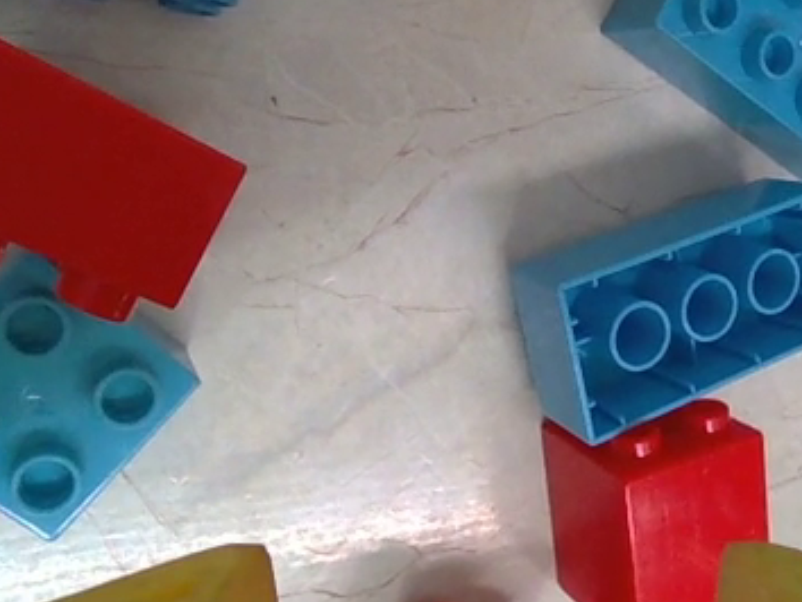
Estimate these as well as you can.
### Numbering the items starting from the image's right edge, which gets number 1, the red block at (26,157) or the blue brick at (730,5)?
the blue brick

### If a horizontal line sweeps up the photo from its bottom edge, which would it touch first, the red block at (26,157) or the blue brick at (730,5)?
the red block

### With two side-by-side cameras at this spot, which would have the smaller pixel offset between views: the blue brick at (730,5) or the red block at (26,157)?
the blue brick

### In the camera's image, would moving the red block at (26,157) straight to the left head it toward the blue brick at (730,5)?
no

